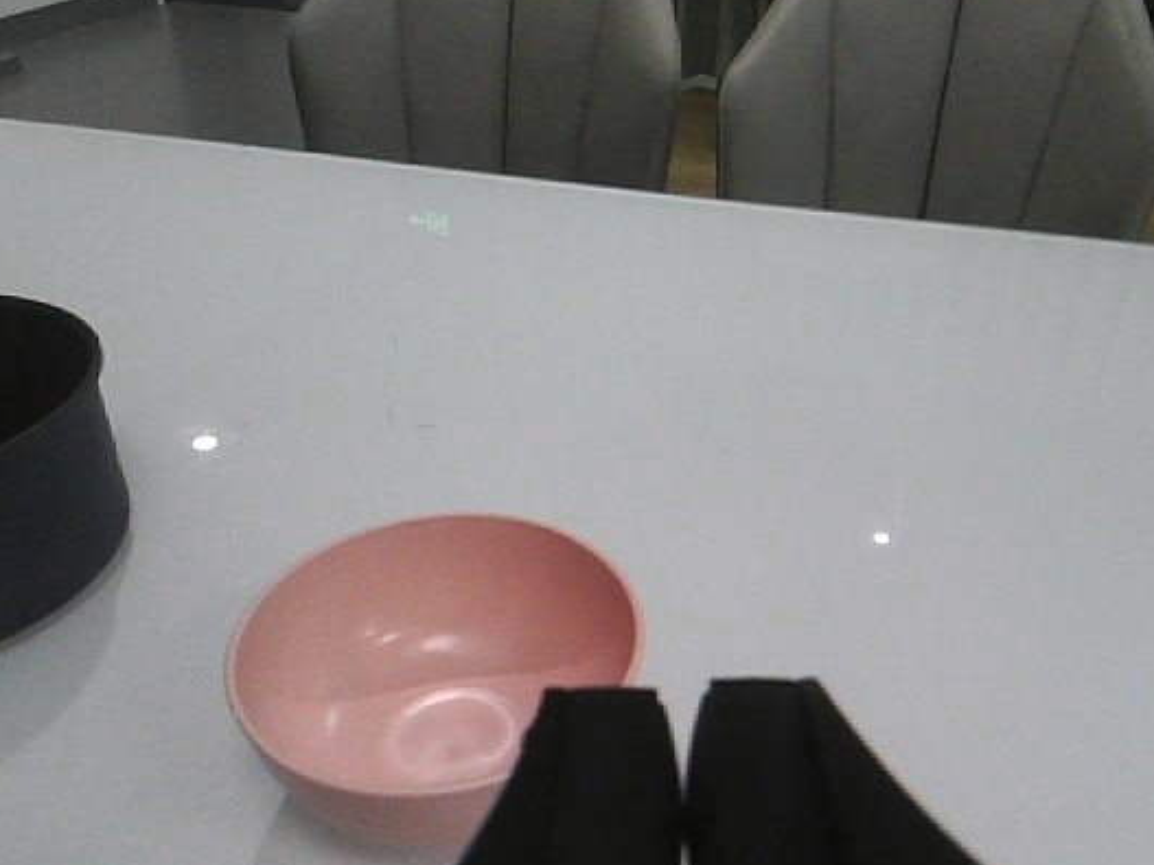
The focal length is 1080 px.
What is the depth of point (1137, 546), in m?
0.51
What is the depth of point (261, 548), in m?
0.48
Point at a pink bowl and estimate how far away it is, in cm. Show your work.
Pixel: (388, 671)
Edge pixels: (289, 789), (555, 531)
Size in pixels = sqrt((555 - 289)^2 + (789 - 531)^2) = 371 px
True size ≈ 13.1 cm
Distance = focal length * true size / size in pixels = 1080 * 13.1 / 371 = 38.1 cm
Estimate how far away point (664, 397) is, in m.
0.61
